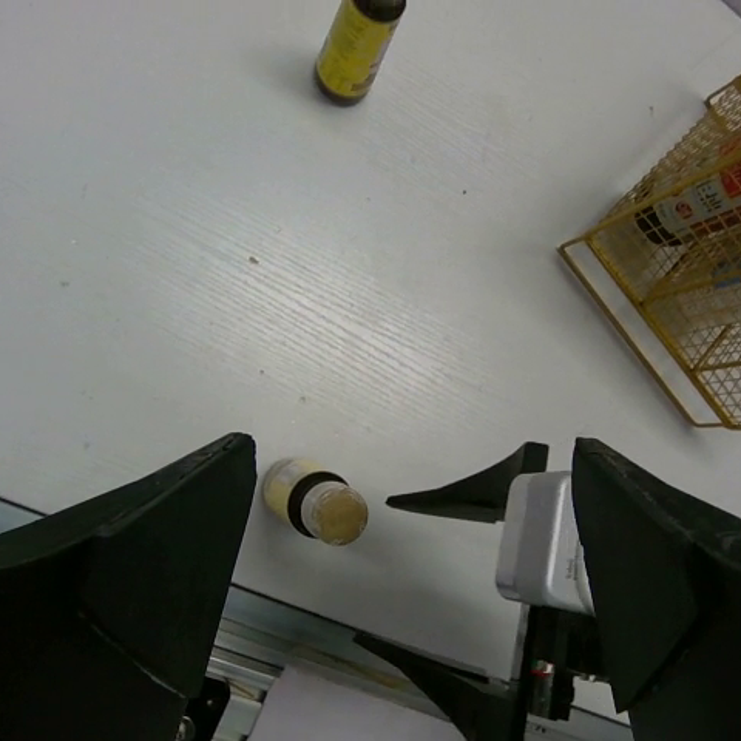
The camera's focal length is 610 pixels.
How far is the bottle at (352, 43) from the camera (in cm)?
39.6
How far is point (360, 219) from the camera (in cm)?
46.5
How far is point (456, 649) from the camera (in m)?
0.465
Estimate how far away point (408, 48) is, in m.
0.491
